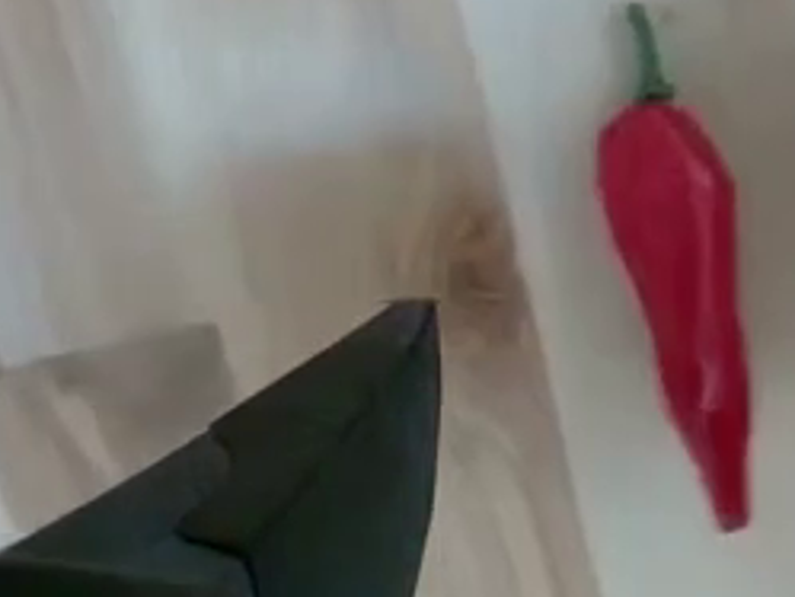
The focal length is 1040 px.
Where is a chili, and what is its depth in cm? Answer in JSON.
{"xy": [678, 269], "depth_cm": 13.6}
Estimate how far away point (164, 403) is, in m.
0.145
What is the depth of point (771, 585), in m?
0.148
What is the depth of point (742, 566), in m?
0.148
